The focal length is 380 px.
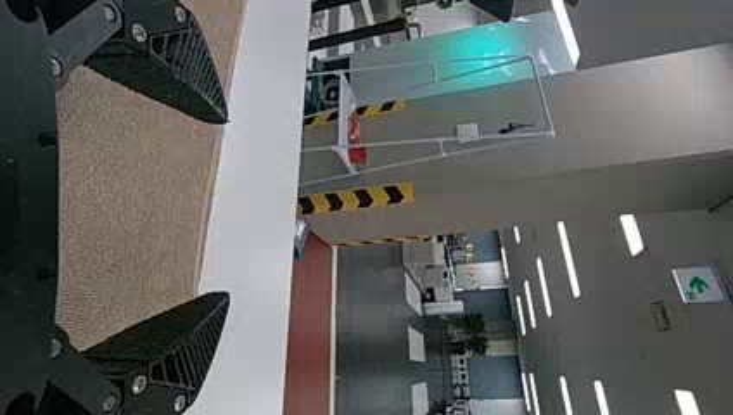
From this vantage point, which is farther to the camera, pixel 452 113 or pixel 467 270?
pixel 467 270

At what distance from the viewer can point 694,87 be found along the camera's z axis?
2007 mm

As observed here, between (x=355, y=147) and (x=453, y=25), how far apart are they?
26.790 feet

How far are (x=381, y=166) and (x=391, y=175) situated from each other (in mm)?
86

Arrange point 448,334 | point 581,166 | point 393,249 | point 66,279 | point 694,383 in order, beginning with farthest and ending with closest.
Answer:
1. point 448,334
2. point 393,249
3. point 694,383
4. point 581,166
5. point 66,279

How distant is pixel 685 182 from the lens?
2136mm

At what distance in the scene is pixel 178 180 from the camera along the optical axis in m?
0.327

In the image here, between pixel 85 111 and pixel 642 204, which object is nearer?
pixel 85 111

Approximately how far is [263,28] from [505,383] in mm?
14864

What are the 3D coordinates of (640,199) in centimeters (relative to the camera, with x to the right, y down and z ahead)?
(168.8, -3.9, 234.0)

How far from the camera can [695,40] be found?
2.481 m

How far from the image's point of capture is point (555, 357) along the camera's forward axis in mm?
7681

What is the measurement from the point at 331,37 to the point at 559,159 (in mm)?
1470

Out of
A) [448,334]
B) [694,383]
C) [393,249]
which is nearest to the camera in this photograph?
[694,383]

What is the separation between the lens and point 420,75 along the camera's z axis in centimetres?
252.8

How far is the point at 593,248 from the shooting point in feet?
15.822

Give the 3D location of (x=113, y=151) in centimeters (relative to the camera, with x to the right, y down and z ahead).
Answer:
(-18.8, -4.0, 27.0)

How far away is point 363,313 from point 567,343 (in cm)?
477.0

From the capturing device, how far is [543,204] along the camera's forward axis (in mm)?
2396

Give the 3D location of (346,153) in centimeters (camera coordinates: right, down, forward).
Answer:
(-14.1, -29.3, 207.9)

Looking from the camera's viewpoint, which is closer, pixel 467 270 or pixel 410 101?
pixel 410 101

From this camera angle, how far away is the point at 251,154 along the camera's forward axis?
47.3 cm

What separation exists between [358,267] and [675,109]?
2.857m
